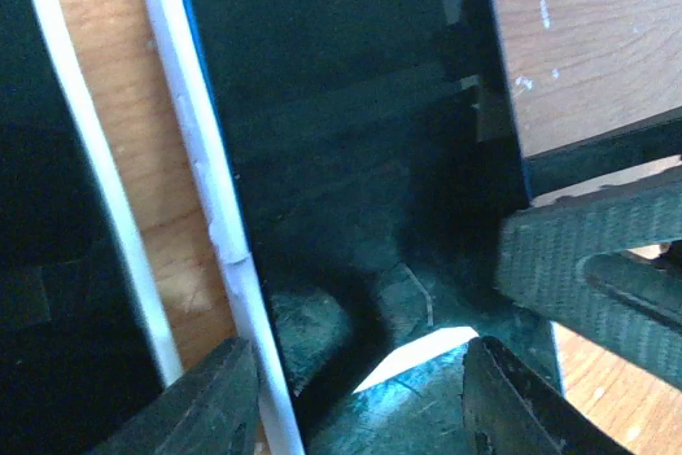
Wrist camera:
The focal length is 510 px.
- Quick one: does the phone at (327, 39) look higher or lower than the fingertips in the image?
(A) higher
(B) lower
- (A) higher
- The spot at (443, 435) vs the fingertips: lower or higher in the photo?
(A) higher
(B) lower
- (B) lower
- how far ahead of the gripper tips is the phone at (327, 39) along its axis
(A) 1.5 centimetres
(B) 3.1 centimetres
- (B) 3.1 centimetres
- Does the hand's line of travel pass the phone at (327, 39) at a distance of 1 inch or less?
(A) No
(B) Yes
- (A) No
